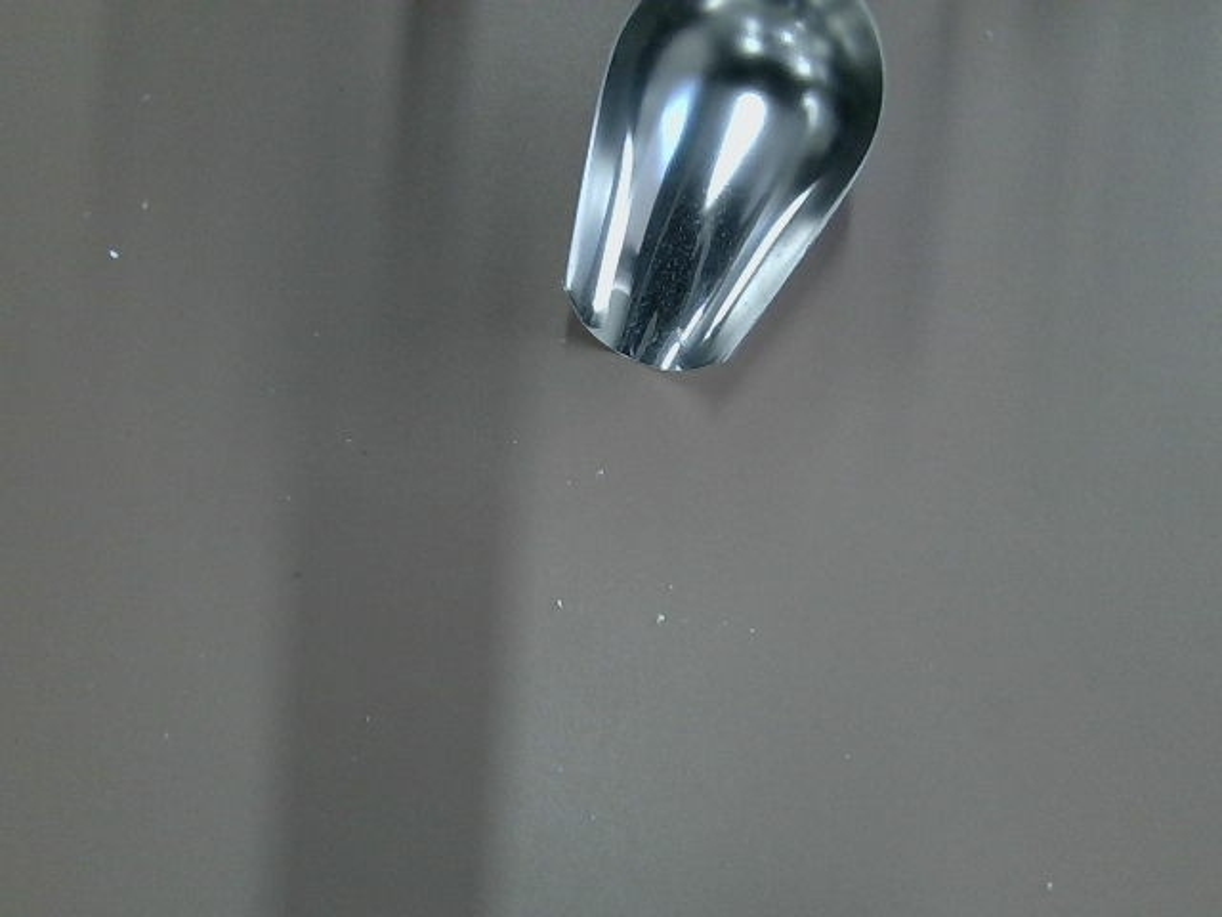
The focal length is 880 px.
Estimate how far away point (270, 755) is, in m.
0.358
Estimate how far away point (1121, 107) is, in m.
0.338
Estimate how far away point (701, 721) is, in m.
0.353
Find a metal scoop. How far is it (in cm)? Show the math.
Location: (739, 106)
Edge pixels: (591, 148), (839, 202)
Size in pixels = sqrt((839 - 591)**2 + (202 - 148)**2) = 254 px
True size ~ 9.1 cm
Distance = focal length * true size / size in pixels = 880 * 9.1 / 254 = 31.5 cm
